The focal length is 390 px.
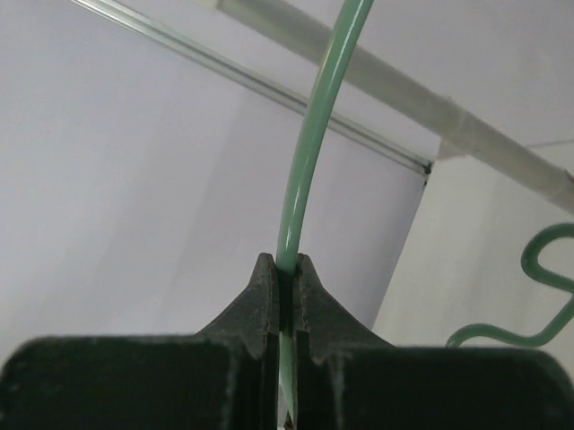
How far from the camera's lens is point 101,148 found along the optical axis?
750mm

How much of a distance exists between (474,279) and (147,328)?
2.079 ft

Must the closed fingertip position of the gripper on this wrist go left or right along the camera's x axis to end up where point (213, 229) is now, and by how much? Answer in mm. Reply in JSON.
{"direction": "left", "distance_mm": 154}

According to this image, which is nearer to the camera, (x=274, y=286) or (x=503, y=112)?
(x=274, y=286)

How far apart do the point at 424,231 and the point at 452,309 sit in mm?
199

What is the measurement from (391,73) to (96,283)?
0.73m

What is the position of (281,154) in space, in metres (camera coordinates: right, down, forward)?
(-0.012, -0.132, 0.849)

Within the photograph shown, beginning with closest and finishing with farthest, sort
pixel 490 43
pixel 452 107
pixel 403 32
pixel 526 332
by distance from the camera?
pixel 452 107 < pixel 490 43 < pixel 403 32 < pixel 526 332

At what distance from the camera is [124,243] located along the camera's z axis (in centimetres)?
77.4

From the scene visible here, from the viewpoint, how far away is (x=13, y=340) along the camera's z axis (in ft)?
2.40

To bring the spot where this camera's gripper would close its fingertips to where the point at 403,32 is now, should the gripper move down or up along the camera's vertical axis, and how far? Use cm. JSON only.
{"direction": "up", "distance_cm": 24.4}

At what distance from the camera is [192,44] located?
2.511 feet

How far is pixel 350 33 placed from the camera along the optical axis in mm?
106

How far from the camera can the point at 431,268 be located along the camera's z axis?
2.430 feet

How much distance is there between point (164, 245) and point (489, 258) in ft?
1.99

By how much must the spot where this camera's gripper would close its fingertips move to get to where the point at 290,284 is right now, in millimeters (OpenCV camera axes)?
(1, 3, -36)

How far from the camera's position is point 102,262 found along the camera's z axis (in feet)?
2.51

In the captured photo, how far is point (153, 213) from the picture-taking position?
2.574 feet

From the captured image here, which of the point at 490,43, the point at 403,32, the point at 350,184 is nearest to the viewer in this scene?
the point at 490,43

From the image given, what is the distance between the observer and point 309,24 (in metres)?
0.20

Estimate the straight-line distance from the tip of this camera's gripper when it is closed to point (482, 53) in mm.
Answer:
438

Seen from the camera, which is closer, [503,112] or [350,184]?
[503,112]

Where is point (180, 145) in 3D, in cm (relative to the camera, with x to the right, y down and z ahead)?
(-21.6, -14.1, 79.0)

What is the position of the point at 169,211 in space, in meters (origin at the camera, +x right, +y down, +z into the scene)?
(-0.240, -0.006, 0.792)

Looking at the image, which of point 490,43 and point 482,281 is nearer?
point 490,43

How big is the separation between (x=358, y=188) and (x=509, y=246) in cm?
37.7

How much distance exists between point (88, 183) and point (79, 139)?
3.33 inches
